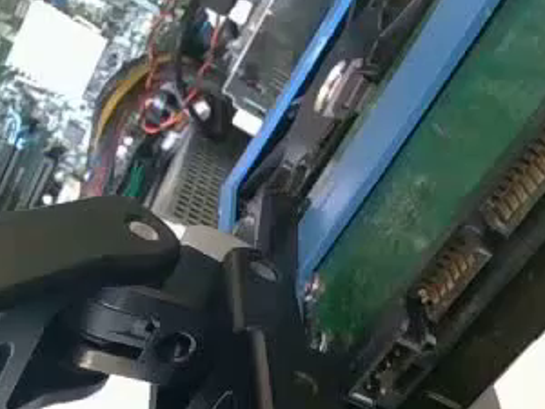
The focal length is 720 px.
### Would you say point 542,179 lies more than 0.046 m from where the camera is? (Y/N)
Y

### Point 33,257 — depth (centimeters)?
9.1 cm.

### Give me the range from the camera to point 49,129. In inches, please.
18.0 in.

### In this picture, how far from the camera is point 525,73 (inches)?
Maybe 4.3 in.

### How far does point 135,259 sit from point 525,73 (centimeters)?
6.5 cm or so.

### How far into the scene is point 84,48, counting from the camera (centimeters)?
Approximately 43.3 cm.

